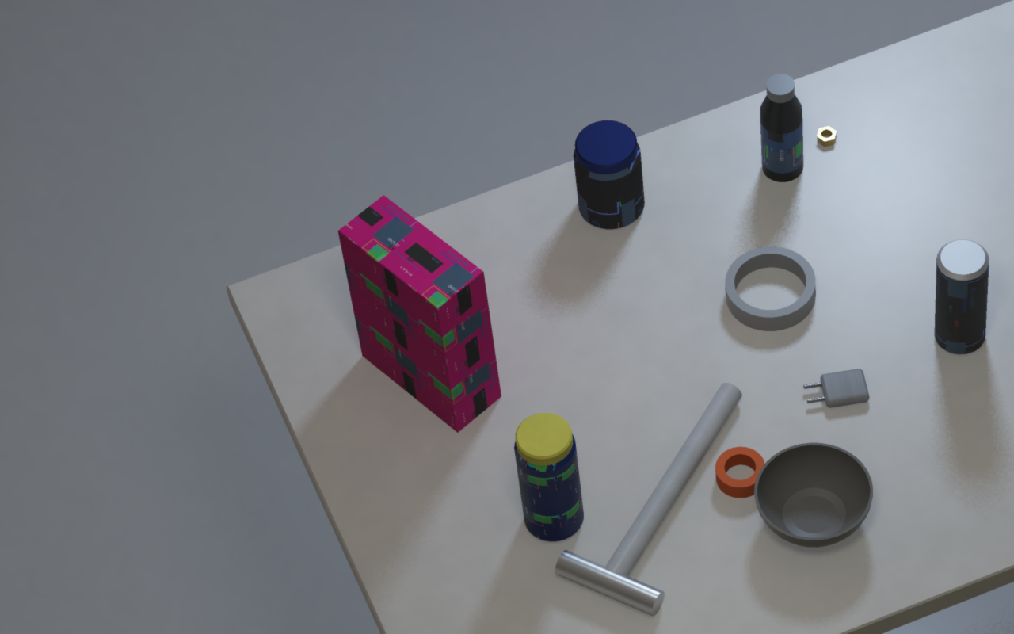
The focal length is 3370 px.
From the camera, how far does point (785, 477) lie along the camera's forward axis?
341.3 cm

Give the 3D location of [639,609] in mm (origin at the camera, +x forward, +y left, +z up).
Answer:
(3341, -132, -290)

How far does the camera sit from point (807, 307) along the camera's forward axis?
11.638 feet

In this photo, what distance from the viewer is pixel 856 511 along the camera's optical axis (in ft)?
11.104

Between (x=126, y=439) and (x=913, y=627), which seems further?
(x=126, y=439)

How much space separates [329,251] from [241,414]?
2.962ft

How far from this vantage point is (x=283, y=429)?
14.798 feet

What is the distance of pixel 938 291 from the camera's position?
135.76 inches

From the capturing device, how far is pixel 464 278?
11.011 ft

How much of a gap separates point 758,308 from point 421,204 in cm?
125.9

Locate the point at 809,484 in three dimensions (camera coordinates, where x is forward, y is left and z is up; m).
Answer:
(3.418, -0.307, -0.170)

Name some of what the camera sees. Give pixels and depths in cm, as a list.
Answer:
- jar (608, 174): 358.0 cm

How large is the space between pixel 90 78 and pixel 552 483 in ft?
5.937

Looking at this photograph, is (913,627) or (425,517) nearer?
(425,517)

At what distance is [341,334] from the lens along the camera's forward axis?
11.796 feet

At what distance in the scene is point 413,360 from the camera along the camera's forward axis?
347.0cm

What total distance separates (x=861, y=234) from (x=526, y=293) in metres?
0.366

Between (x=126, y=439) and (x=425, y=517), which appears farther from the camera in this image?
(x=126, y=439)
